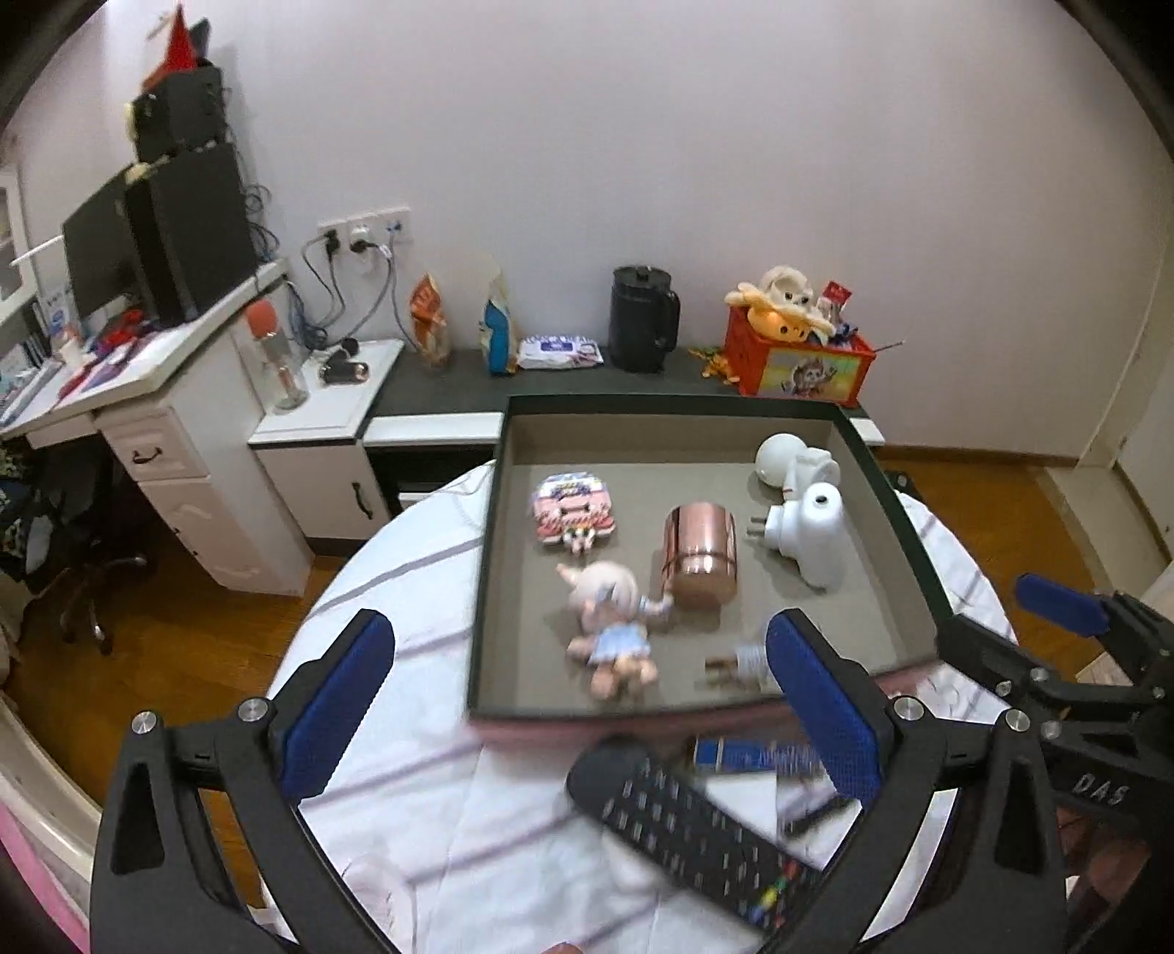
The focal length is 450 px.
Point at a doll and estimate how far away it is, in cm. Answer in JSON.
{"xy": [613, 635], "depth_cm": 23.0}
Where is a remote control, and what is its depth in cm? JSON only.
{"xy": [683, 830], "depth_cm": 15.5}
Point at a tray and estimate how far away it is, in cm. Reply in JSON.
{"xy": [491, 560], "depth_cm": 25.2}
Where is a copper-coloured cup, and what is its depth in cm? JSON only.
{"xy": [699, 552], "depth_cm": 25.1}
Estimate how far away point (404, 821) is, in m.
0.174
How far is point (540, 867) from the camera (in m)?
0.163
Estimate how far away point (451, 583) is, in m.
0.283
